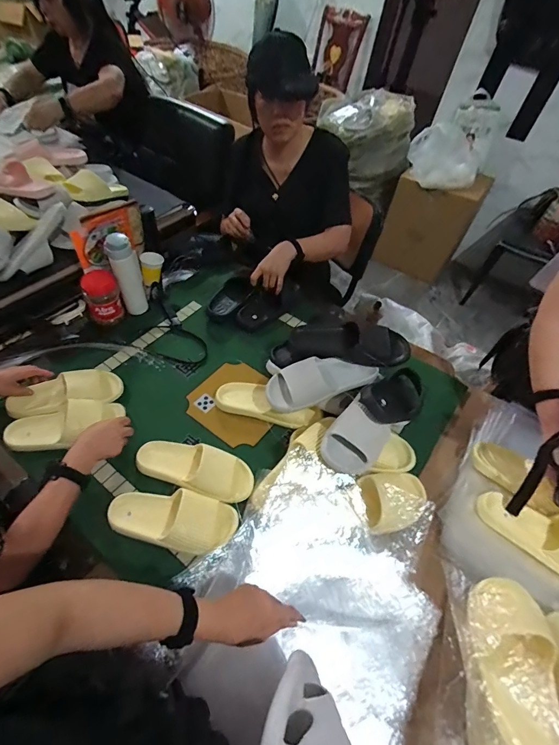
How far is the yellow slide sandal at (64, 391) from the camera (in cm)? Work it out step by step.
Edges: (5, 403), (122, 380)
Actual span ≈ 28.4 cm
Span in pixels = sqrt((122 - 5)^2 + (403 - 380)^2) = 119 px
Focal length ≈ 370 px
Distance from the camera = focal length * actual span / span in pixels = 370 * 28.4 / 119 = 88.3 cm
